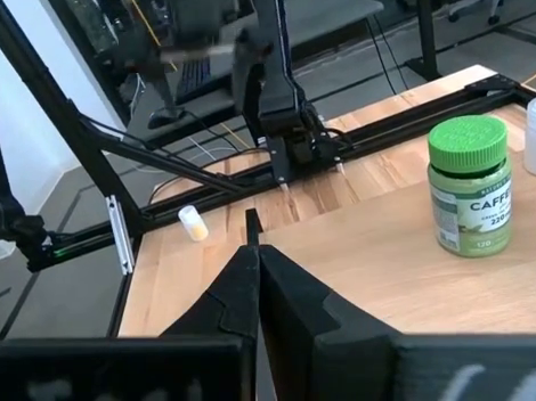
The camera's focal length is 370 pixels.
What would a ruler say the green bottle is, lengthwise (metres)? 0.102 meters
